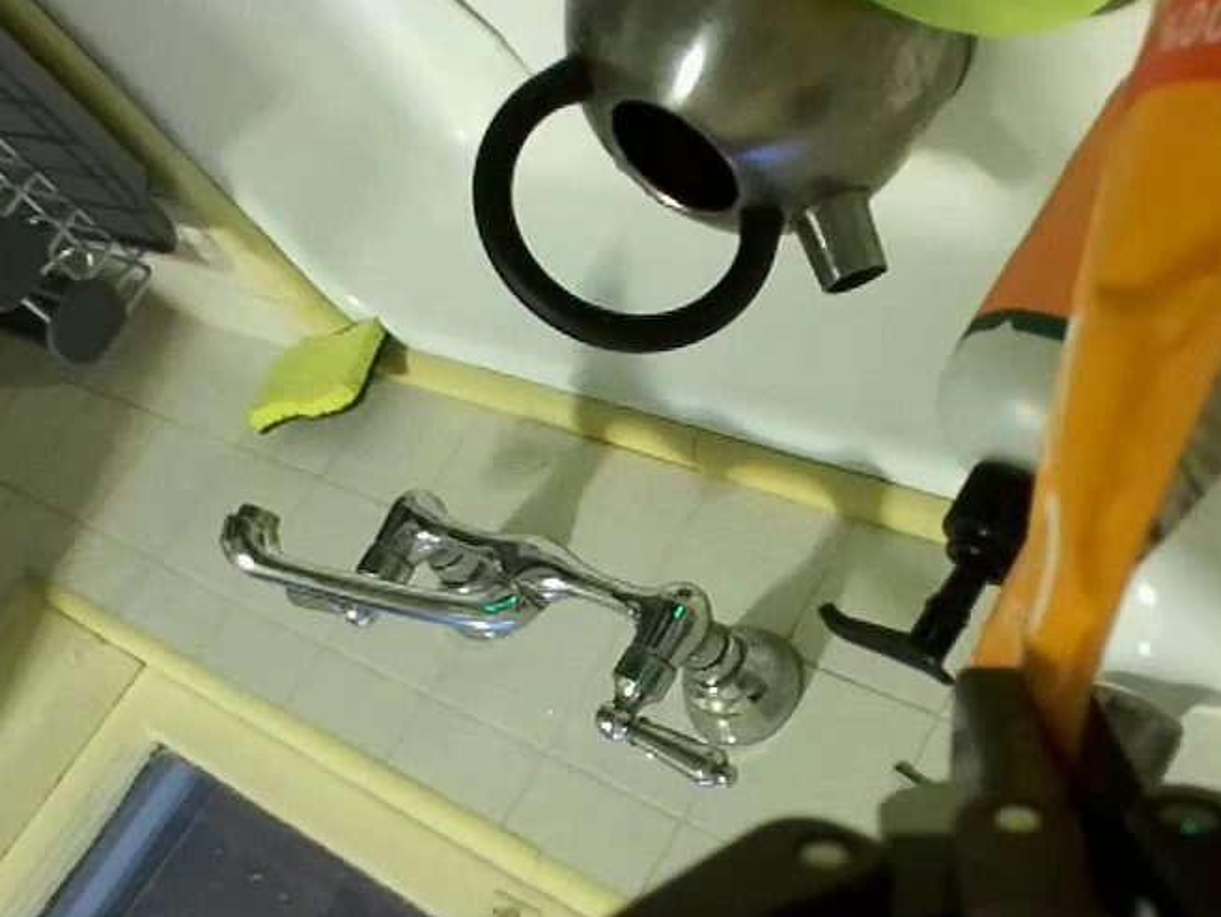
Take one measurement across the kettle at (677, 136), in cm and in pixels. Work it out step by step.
Physical span ≈ 17.4 cm
Edges: (547, 69), (878, 241)
Span in the image = √((878 − 547)² + (241 − 69)²) = 373 px
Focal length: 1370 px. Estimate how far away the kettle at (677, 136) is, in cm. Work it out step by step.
Depth = focal length × physical span / span in the image = 1370 × 17.4 / 373 = 63.9 cm
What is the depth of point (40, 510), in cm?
115.9
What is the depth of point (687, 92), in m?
0.613
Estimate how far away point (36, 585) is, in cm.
111.5
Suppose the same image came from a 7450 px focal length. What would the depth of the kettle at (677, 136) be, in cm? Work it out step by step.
Depth = focal length × physical span / span in the image = 7450 × 17.4 / 373 = 347.5 cm
